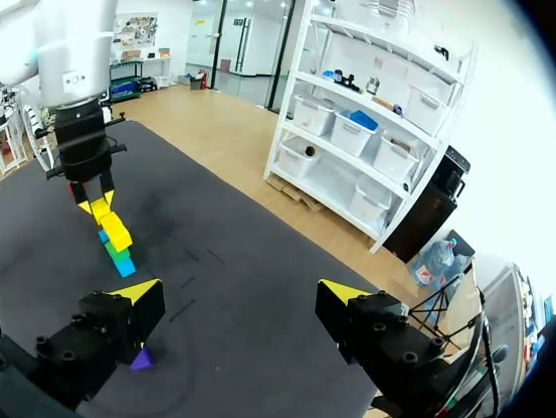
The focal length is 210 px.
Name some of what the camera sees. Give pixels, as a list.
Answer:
- purple cube (142, 359)

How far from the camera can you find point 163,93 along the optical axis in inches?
121.58

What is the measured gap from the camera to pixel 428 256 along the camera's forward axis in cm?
137.1

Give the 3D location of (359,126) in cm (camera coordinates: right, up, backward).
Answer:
(53.7, 52.2, -122.8)

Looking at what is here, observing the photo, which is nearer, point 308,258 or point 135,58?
point 308,258

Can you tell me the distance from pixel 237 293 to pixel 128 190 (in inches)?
14.64

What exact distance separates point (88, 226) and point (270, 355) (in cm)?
45.2

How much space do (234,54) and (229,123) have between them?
173.4cm

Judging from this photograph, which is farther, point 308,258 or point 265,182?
point 265,182

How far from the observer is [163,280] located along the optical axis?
0.32 meters

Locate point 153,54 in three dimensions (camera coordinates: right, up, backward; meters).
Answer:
(-2.179, 2.905, -2.658)

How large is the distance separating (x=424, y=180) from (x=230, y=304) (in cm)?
134.8

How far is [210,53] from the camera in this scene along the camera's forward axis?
319.9cm

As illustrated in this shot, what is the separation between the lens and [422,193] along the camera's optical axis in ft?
4.14

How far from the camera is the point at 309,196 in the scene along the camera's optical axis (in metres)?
1.75

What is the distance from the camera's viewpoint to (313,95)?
169.0cm

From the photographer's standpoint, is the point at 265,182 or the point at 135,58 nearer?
the point at 265,182

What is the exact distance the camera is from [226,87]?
3522 mm
